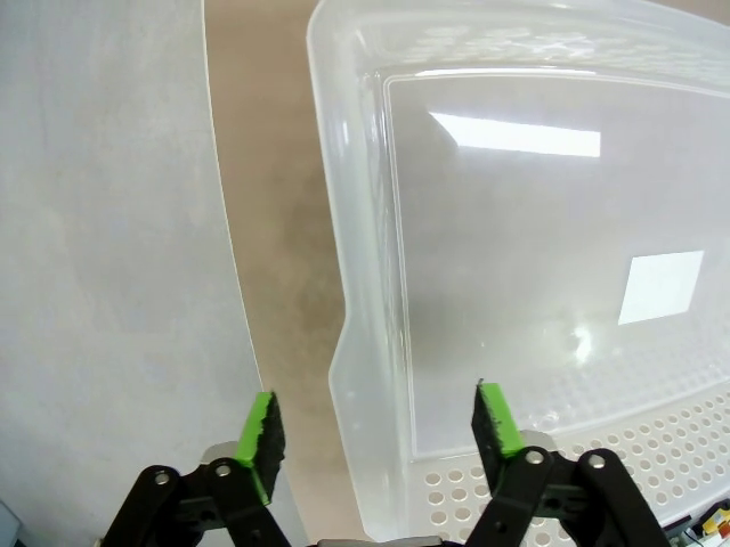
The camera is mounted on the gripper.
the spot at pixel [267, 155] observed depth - 5 in
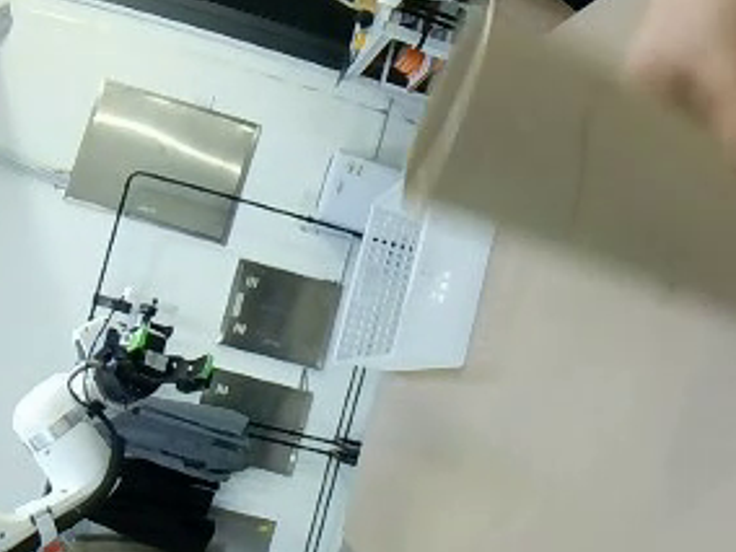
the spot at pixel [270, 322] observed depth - 171 in
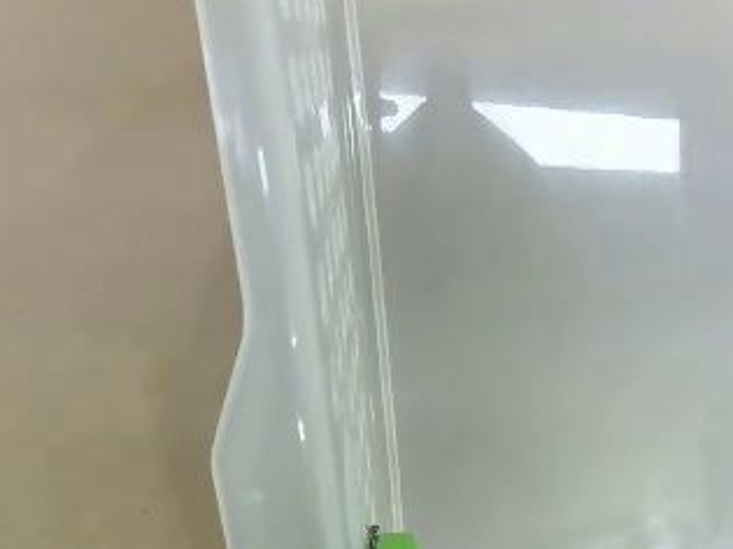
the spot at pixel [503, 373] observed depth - 7 in
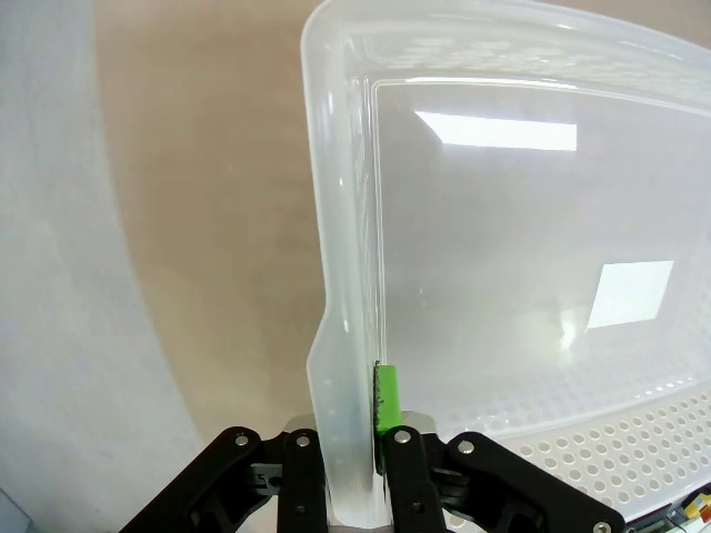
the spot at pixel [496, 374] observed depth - 7 in
